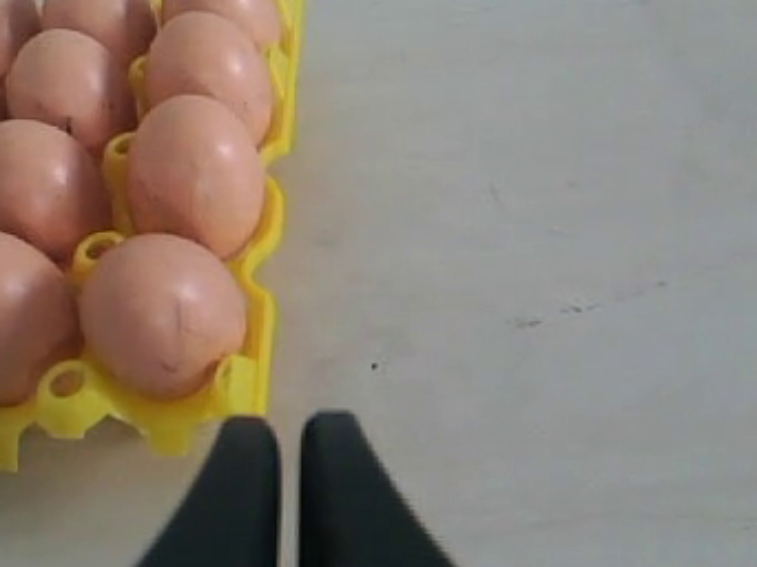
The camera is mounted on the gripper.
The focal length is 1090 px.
Estimate how far the brown egg near (164,313) lies from the yellow tray near (180,417) in the physical scene. Answer: Around 3.0 cm.
Would you say the brown egg near (164,313) is wider than 3 cm? Answer: yes
